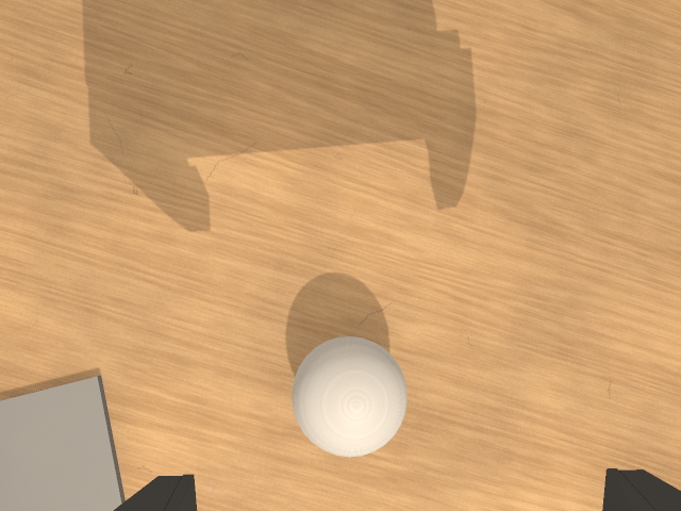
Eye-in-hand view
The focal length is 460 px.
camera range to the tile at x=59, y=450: 16.5 cm
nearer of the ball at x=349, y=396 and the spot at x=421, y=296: The ball at x=349, y=396
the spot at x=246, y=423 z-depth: 17.6 cm
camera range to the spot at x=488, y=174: 19.7 cm
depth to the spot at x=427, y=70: 20.0 cm
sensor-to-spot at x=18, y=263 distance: 17.5 cm
